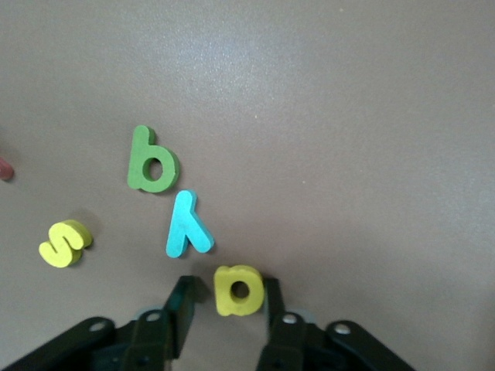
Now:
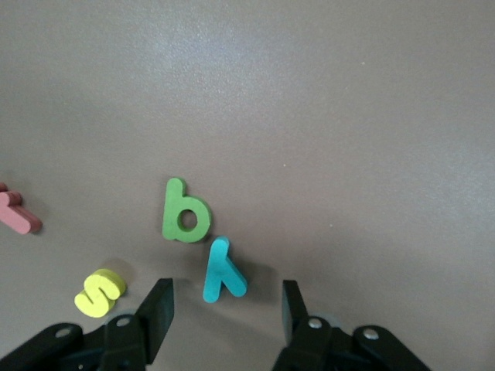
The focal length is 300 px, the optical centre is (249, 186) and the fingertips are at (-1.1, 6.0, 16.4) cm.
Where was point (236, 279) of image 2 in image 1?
[201, 233]
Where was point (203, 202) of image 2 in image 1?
[170, 152]
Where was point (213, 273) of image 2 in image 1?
[177, 226]
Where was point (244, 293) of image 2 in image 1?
[208, 249]
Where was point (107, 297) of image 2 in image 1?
[71, 247]
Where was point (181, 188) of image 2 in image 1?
[147, 135]
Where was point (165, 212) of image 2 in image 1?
[130, 160]
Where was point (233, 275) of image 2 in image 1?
[197, 230]
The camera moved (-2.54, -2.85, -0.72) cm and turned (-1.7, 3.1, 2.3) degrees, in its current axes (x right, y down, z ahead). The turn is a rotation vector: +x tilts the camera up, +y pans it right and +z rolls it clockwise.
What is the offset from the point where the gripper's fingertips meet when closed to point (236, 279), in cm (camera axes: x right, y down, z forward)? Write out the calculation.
Same point in image 1: (201, 233)
Lens distortion: small
With the camera's turn undone = (201, 233) rotated by (1.7, -3.1, -2.3) degrees = (186, 227)
Disparity in y = 227 - 279 = -52 px
Pixels from centre = 227 - 186 = 41 px
Depth = (focal length * move down - pixels from centre * move ahead) / disparity = (300 * (-2.85) - 41 * (-0.72)) / (-52) = (-855 - (-29.52)) / (-52) = -825.48 / (-52) = 15.9 cm
Right of the camera = (x - centre x) * depth / focal length = (236 - 249) * 15.9 / 300 = -0.7 cm
Down from the camera = (y - centre y) * depth / focal length = (279 - 186) * 15.9 / 300 = 4.9 cm
Offset = (right, down, depth) - fingertips = (-0.7, 4.9, 15.9) - (-1.1, 6.0, 16.4) = (0.4, -1.1, -0.5) cm
Would closing now pinch that exact spot? maybe
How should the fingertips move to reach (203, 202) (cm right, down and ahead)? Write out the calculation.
Same point in image 1: (170, 152)
Lens distortion: small
With the camera's turn undone = (170, 152) rotated by (1.7, -3.1, -2.3) degrees = (151, 146)
Disparity in y = 146 - 202 = -56 px
Pixels from centre = 146 - 186 = -40 px
Depth = (focal length * move down - pixels from centre * move ahead) / disparity = (300 * (-2.85) - (-40) * (-0.72)) / (-56) = (-855 - 28.8) / (-56) = -883.8 / (-56) = 15.8 cm
Right of the camera = (x - centre x) * depth / focal length = (203 - 249) * 15.8 / 300 = -2.4 cm
Down from the camera = (y - centre y) * depth / focal length = (202 - 186) * 15.8 / 300 = 0.8 cm
Offset = (right, down, depth) - fingertips = (-2.4, 0.8, 15.8) - (-1.1, 6.0, 16.4) = (-1.3, -5.2, -0.6) cm
Would closing now pinch that exact spot? no
